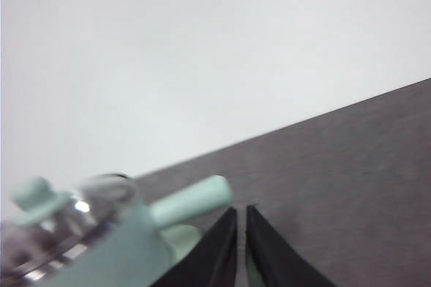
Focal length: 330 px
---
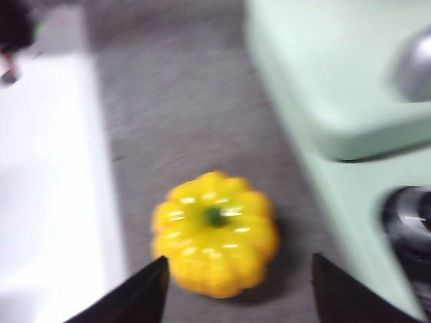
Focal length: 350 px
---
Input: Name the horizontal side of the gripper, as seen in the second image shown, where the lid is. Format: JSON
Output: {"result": "right"}
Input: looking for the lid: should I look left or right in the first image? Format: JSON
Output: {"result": "left"}
